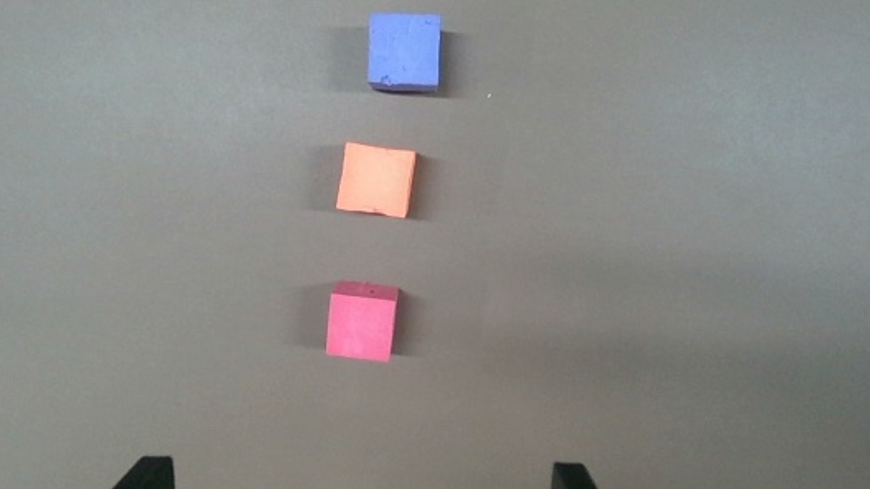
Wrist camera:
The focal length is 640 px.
Relative to the photo, should the orange block located at (378, 178) be pushed down or up so it arrives at the red-pink cube located at (363, 321)? -> down
quick one: in the image, would the purple cube located at (402, 51) go down or up to get to the orange block located at (378, 178)? -> down
Is the orange block located at (378, 178) too wide for the jaws at an opening of 4.1 centimetres? -> yes
Looking at the gripper camera image, is the red-pink cube located at (363, 321) narrower than 8.6 centimetres? -> yes
